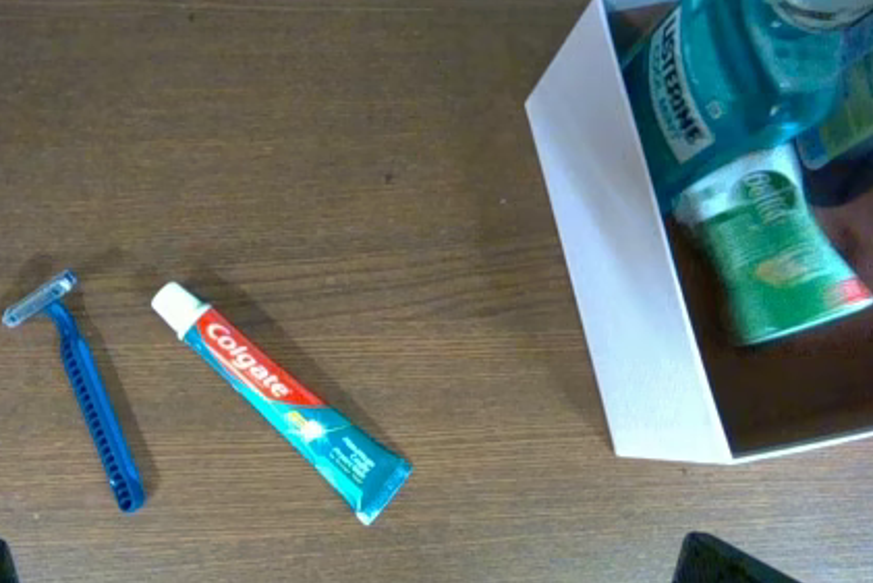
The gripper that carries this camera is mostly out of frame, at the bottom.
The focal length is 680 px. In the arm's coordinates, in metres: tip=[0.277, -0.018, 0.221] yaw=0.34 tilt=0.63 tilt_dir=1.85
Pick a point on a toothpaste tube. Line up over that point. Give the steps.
Toothpaste tube: at (365, 472)
Going straight down, the gripper lands at: (329, 488)
Error right in the image ≈ 0.017 m
Error up in the image ≈ 0.007 m
Image right, in the arm's axes = (cos(yaw), sin(yaw)) = (cos(0.34), sin(0.34)) = (0.943, 0.333)
Image up, in the arm's axes = (-sin(yaw), cos(yaw)) = (-0.333, 0.943)
Move = error right * image right + error up * image up = 0.017 * (0.943, 0.333) + 0.007 * (-0.333, 0.943) = (0.014, 0.012) m
Goal = tip + move = (0.277, -0.018) + (0.014, 0.012) = (0.291, -0.006) m
Distance to move = sqrt(0.014^2 + 0.012^2) = 0.018 m
Lined up before moving (within 0.02 m)? 0.018 < 0.02, so yes
